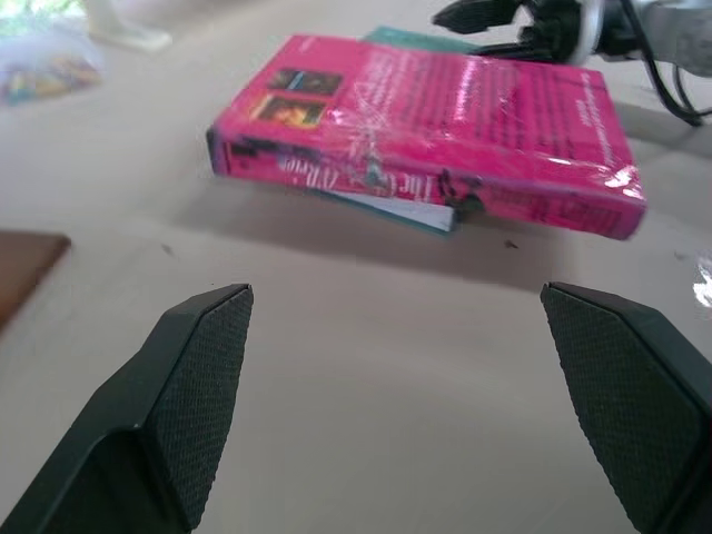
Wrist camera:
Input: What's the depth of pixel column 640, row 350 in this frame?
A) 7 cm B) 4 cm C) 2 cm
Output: A) 7 cm
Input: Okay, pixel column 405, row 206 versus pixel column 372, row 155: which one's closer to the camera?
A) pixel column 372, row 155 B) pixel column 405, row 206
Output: A) pixel column 372, row 155
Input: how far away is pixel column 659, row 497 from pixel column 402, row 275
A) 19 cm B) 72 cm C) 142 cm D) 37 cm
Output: A) 19 cm
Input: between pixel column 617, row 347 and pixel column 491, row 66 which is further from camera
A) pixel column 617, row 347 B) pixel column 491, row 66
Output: B) pixel column 491, row 66
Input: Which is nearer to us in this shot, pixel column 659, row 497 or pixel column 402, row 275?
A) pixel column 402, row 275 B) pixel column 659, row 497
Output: B) pixel column 659, row 497
